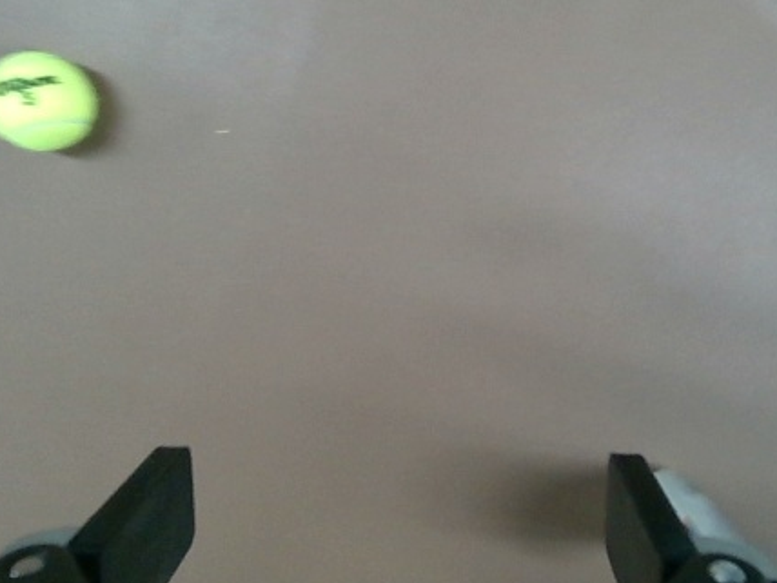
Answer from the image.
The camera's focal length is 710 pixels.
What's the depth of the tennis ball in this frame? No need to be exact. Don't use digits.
eighteen inches
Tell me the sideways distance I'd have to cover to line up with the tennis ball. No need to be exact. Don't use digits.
ten inches to the left
